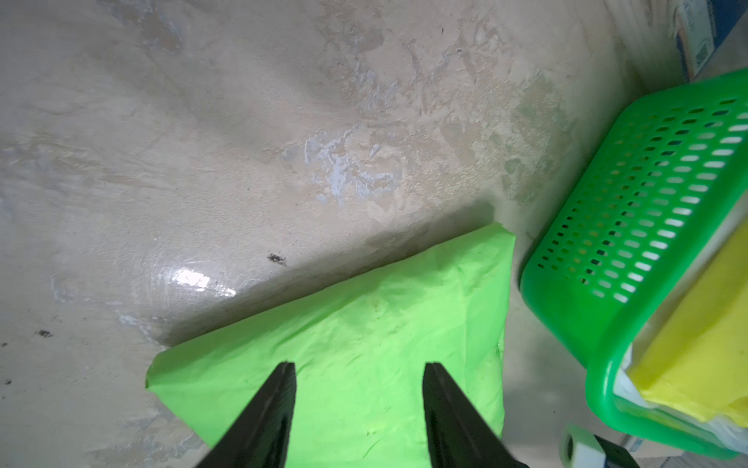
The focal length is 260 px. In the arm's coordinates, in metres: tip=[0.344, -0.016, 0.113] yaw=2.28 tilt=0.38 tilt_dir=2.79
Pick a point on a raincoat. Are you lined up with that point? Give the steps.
Raincoat: at (364, 323)
Spot straight below the gripper: (319, 265)
Error right in the image ≈ 0.021 m
Error up in the image ≈ -0.027 m
Image right, in the arm's axes = (cos(yaw), sin(yaw)) = (cos(2.28), sin(2.28)) = (-0.651, 0.759)
Image up, in the arm's axes = (-sin(yaw), cos(yaw)) = (-0.759, -0.651)
Move = error right · image right + error up · image up = 0.021 · (-0.651, 0.759) + (-0.027) · (-0.759, -0.651) = (0.007, 0.034) m
Goal = tip + move = (0.344, -0.016) + (0.007, 0.034) = (0.351, 0.018) m
Distance to move = √(0.007² + 0.034²) = 0.035 m
Lined up (within 0.02 m)? 0.035 ≥ 0.02, so no
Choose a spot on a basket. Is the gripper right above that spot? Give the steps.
Basket: at (648, 182)
Spot straight below the gripper: (319, 265)
Error right in the image ≈ 0.224 m
Error up in the image ≈ 0.052 m
Image right, in the arm's axes = (cos(yaw), sin(yaw)) = (cos(2.28), sin(2.28)) = (-0.651, 0.759)
Image up, in the arm's axes = (-sin(yaw), cos(yaw)) = (-0.759, -0.651)
Move = error right · image right + error up · image up = 0.224 · (-0.651, 0.759) + 0.052 · (-0.759, -0.651) = (-0.185, 0.136) m
Goal = tip + move = (0.344, -0.016) + (-0.185, 0.136) = (0.159, 0.120) m
Distance to move = √((-0.185)² + 0.136²) = 0.230 m
Lined up (within 0.02 m)? 0.230 ≥ 0.02, so no
